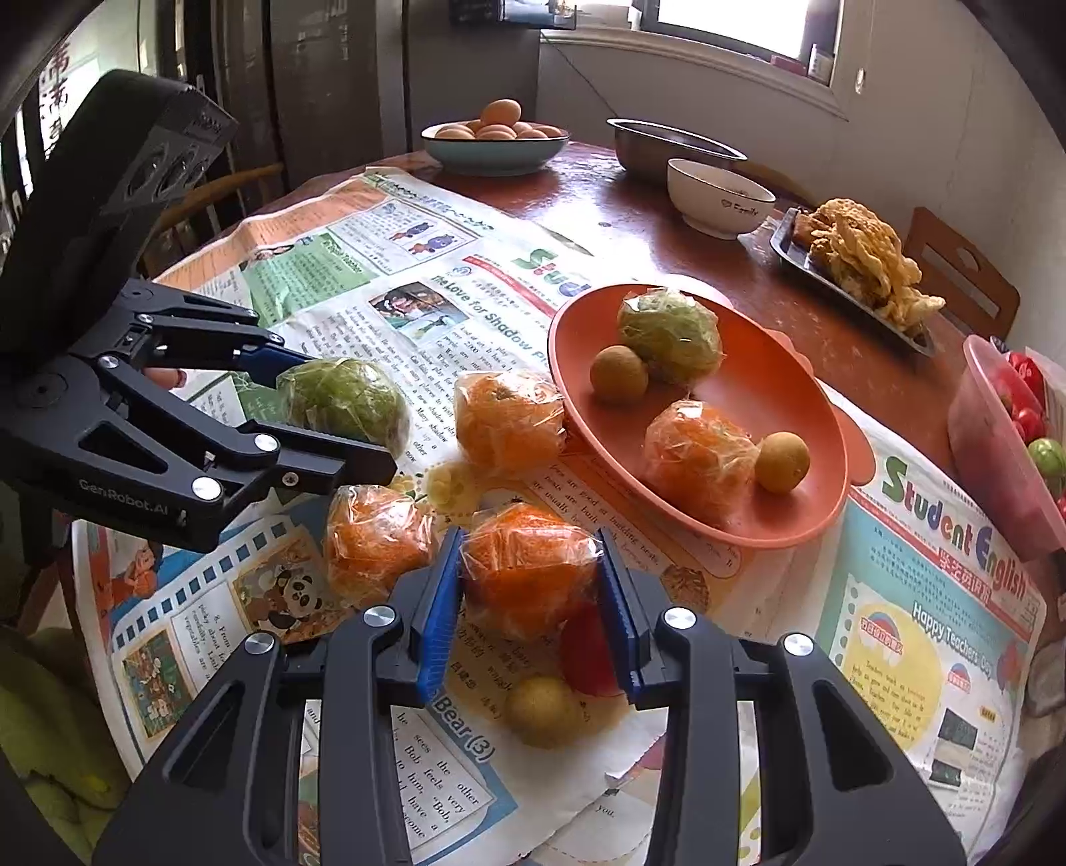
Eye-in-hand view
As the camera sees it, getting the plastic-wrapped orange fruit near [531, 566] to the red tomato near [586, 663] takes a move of 0.6 inches to the right, 1.2 inches down and 0.1 inches forward.
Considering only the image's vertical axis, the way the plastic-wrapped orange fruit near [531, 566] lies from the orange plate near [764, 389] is down.
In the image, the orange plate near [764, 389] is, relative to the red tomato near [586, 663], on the right.
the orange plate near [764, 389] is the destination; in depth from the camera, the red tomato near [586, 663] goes farther
